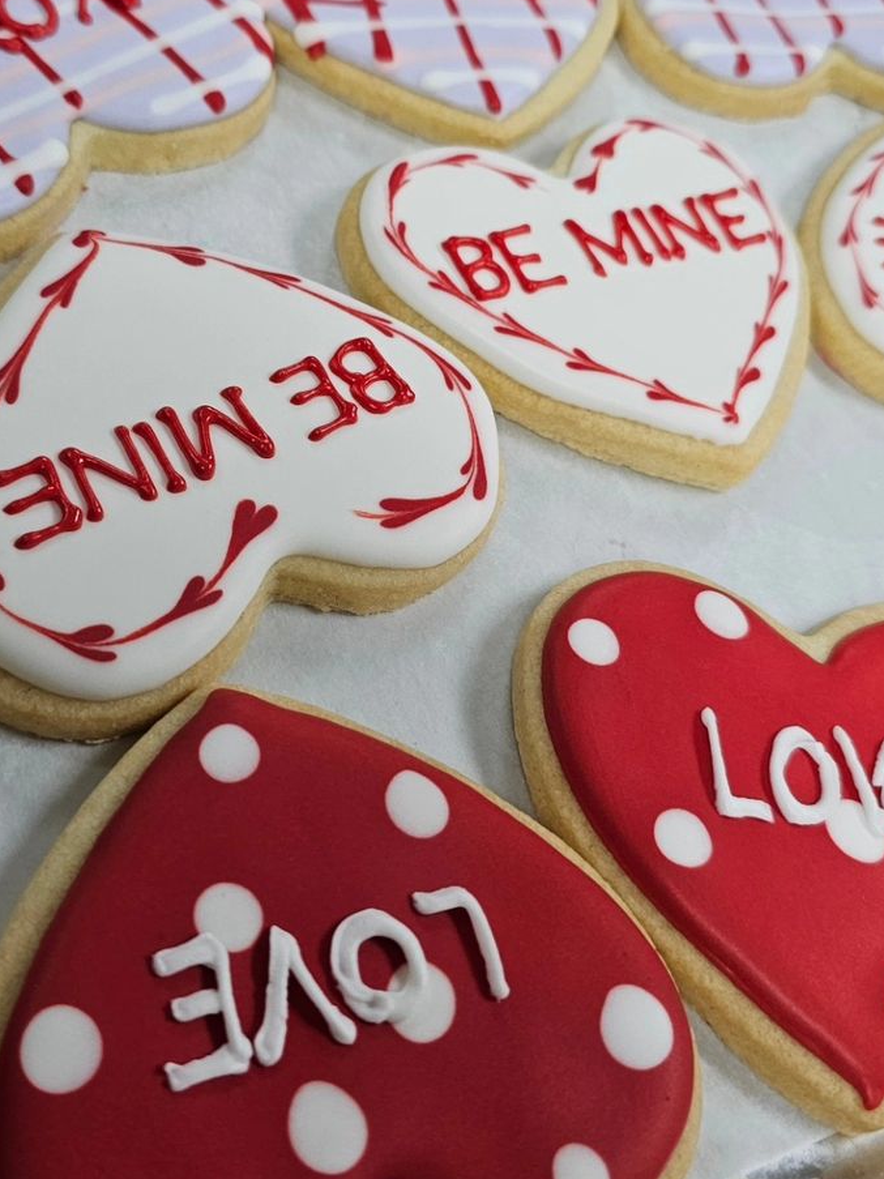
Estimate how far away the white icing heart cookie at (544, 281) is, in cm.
24.8
